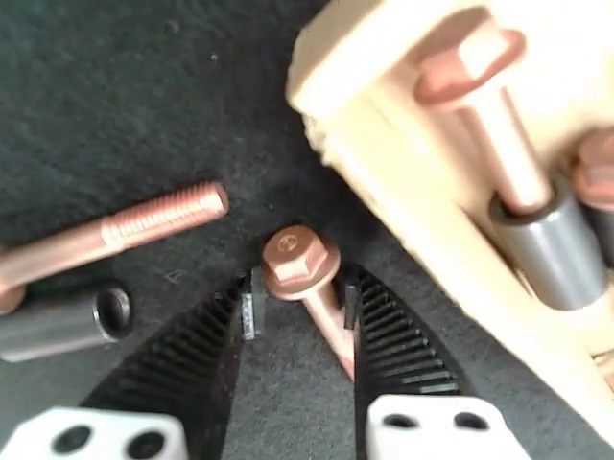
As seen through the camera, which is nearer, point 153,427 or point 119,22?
point 153,427

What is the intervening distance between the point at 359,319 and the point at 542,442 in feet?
0.364

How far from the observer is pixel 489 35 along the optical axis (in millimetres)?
77

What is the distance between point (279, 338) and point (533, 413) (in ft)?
0.312

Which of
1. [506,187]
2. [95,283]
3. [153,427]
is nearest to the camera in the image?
[153,427]

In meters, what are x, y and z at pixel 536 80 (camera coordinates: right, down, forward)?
(0.054, -0.032, 0.099)

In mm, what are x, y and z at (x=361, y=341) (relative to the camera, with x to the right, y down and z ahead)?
(14, 26, 97)

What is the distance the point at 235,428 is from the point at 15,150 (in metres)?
0.121

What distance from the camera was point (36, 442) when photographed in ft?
0.229

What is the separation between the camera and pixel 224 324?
106mm

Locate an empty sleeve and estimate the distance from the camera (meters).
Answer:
(67, 324), 0.128 meters

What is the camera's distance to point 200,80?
10.8 cm

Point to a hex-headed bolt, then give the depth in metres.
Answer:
(300, 264), 0.113 metres

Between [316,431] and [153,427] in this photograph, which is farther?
[316,431]

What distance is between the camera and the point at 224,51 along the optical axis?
0.105m

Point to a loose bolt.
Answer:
(144, 230)

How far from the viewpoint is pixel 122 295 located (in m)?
0.134

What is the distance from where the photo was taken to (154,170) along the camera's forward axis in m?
0.119

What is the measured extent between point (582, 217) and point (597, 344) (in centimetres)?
5.6

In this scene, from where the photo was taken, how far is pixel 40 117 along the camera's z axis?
11.5cm
